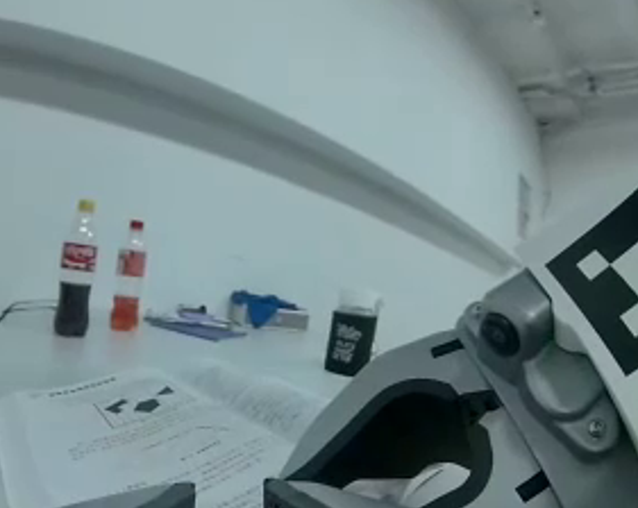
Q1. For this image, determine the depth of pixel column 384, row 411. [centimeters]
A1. around 15.7cm

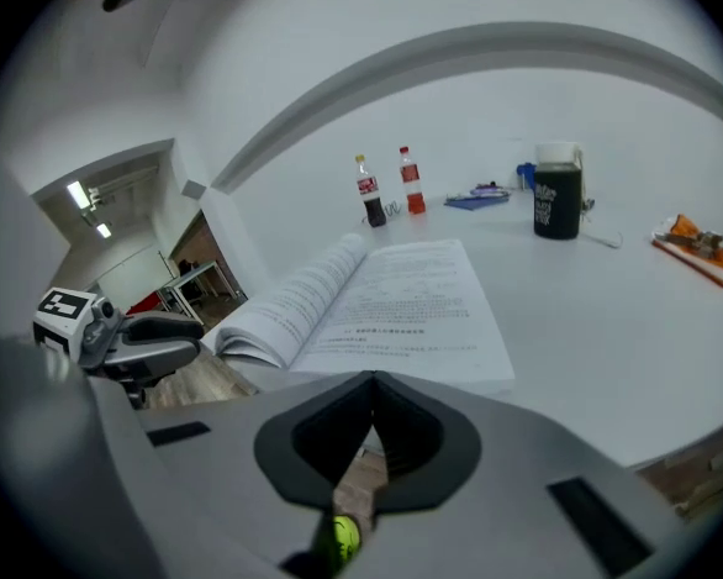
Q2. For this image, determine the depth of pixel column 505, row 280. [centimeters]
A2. around 19.1cm

